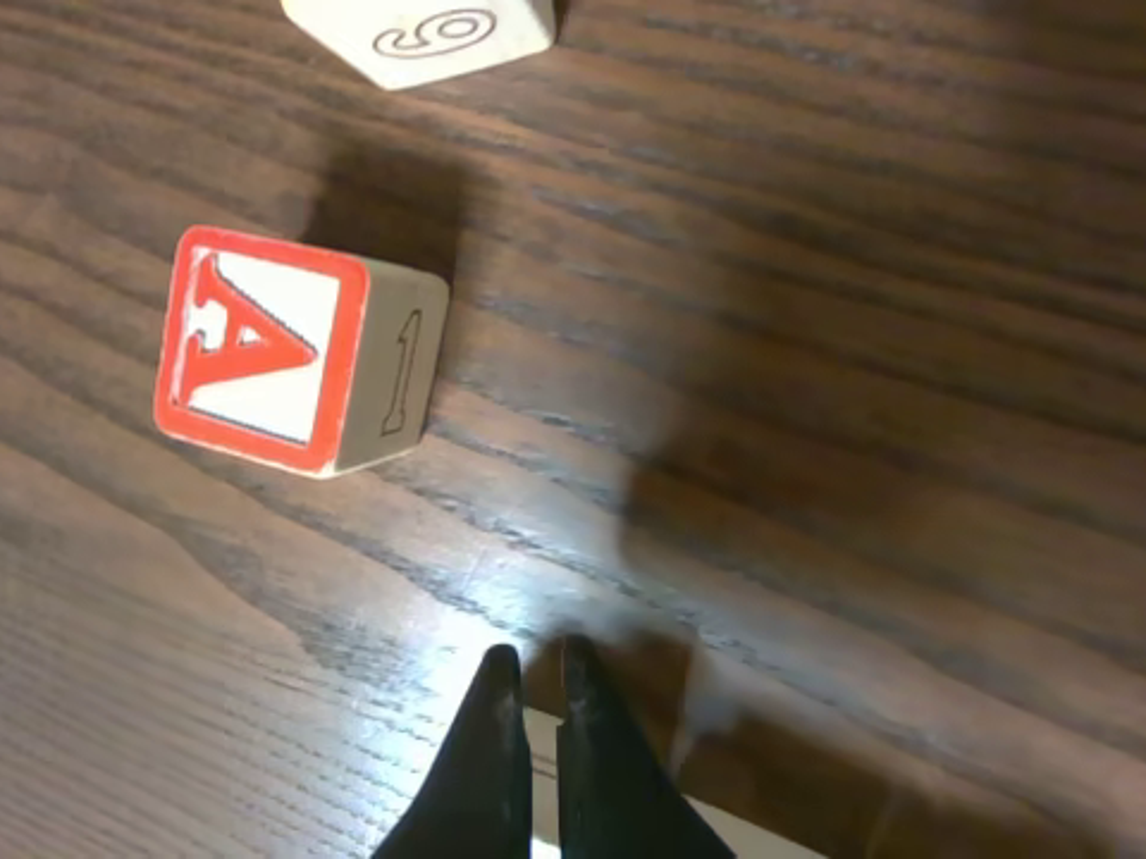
How wide should I open the fingers to get around the cube at column 263, row 347?
(A) 4 cm
(B) 2 cm

A

What's the depth of the cube at column 263, row 347 in this frame?
(A) 5 cm
(B) 15 cm
(C) 10 cm
(D) 7 cm

C

